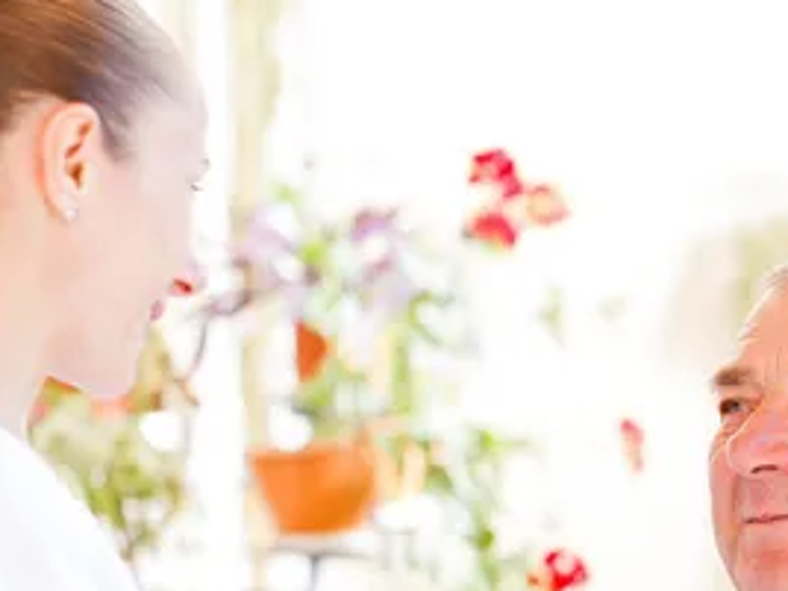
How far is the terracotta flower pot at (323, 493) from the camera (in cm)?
330.5
